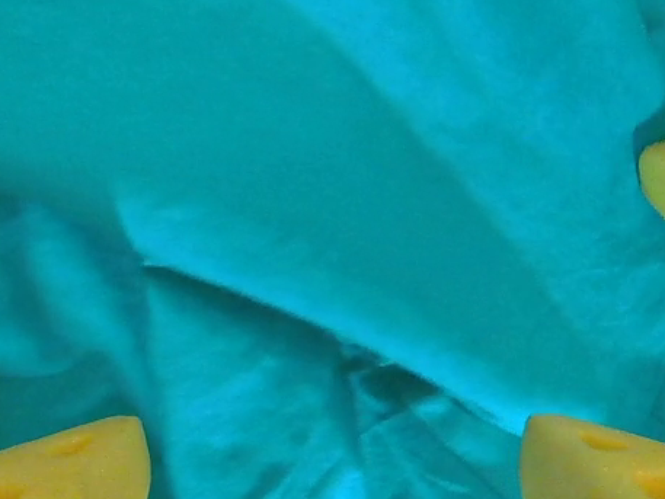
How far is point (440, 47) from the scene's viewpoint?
0.471 feet

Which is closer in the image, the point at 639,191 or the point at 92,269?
the point at 92,269

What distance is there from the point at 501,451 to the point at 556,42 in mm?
105

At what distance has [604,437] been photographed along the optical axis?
0.082 m

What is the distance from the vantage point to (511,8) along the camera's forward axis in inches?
5.81

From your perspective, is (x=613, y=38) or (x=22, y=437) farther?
(x=613, y=38)

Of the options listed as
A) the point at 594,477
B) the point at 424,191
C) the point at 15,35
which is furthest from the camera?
the point at 424,191

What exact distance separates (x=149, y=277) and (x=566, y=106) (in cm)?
11.3

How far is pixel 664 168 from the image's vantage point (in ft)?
0.428

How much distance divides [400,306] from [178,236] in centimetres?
4.8

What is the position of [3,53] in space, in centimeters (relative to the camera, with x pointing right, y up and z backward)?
(-6.3, 3.8, -10.7)

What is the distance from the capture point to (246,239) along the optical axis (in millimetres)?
110

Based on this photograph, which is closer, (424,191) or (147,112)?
(147,112)

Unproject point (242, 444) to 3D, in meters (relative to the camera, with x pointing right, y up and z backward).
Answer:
(-0.019, -0.041, -0.121)

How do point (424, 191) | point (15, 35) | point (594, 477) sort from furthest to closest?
point (424, 191), point (15, 35), point (594, 477)

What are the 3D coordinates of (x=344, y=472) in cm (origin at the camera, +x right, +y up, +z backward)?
(0.3, -5.3, -13.9)

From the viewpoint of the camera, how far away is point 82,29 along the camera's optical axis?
112 mm

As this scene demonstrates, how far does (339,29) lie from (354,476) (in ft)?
0.354

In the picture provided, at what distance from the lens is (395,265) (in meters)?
0.124

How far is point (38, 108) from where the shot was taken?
0.353 ft

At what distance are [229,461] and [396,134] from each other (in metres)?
0.082

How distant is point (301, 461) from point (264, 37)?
96 mm

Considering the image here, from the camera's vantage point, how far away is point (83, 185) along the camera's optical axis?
108mm
